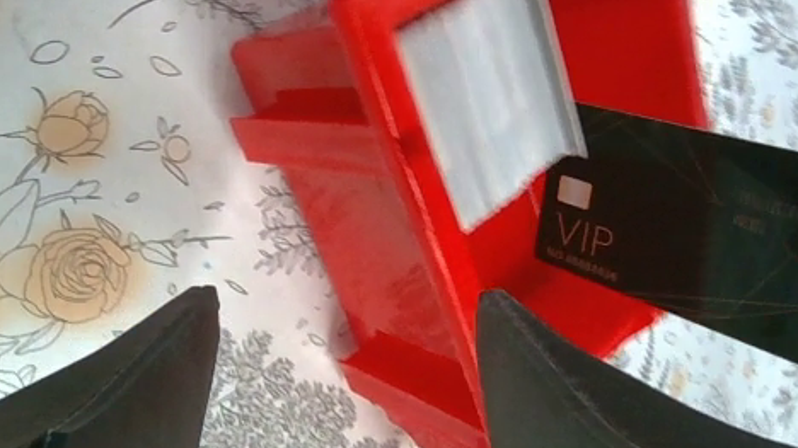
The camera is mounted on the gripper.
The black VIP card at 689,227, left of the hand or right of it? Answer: right
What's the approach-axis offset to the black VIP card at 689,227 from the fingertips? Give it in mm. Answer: 42
